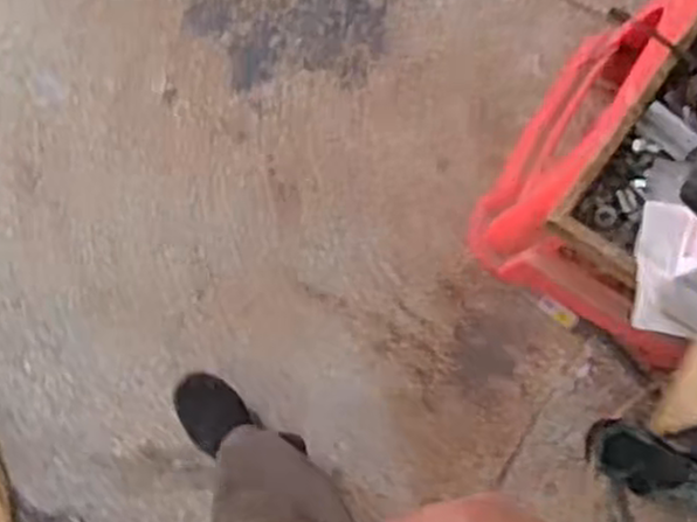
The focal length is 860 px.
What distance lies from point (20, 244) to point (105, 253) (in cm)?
15.3

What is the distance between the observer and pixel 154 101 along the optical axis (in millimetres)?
1474

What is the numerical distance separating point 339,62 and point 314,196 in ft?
0.73

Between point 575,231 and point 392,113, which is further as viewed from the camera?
point 392,113

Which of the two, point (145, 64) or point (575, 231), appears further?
point (145, 64)

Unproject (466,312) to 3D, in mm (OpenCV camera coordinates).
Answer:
(190, 89, 1446)

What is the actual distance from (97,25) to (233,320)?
1.821 ft

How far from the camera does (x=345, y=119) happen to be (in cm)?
148.1

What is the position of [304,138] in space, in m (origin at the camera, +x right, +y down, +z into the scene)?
(-0.077, -0.200, 1.482)

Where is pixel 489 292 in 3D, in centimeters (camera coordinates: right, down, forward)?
(22.7, 5.7, 144.5)

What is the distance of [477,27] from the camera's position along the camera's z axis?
148.1 cm

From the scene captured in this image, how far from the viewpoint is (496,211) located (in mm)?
1427

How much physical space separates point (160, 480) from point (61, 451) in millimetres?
184

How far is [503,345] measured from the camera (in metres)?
1.44

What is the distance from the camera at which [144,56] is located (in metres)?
1.49

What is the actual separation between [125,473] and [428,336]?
570mm

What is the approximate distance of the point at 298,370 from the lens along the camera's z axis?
1440 mm

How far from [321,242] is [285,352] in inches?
7.65

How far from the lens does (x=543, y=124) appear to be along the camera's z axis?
4.332 feet

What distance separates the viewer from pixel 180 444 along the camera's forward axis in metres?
1.42

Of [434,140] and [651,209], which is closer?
[651,209]
